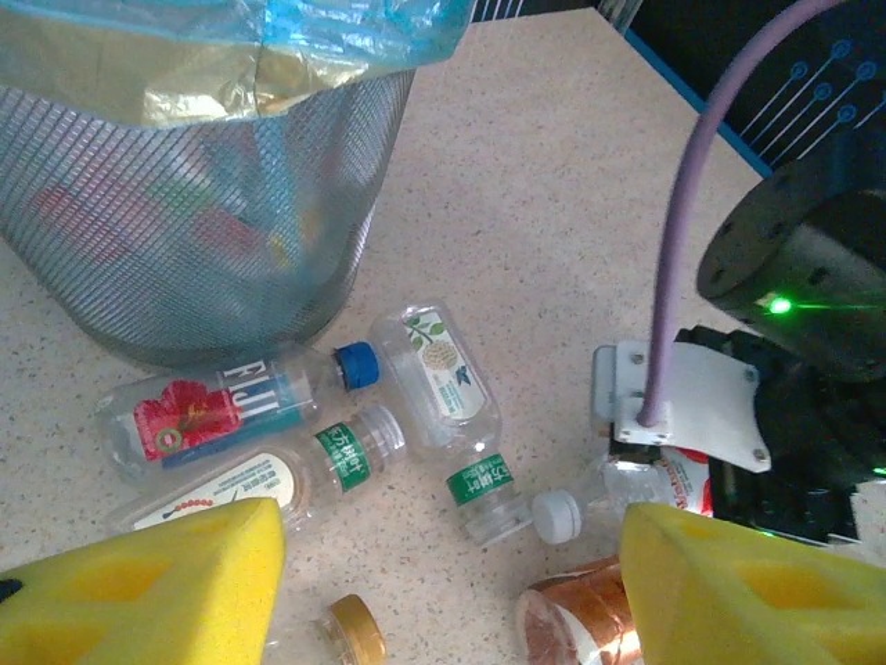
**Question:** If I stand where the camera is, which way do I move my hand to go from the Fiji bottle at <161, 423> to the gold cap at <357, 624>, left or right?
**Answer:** Right

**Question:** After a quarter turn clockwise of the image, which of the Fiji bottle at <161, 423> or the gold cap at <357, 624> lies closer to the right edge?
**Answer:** The Fiji bottle

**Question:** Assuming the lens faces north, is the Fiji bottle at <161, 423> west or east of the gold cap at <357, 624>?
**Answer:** West

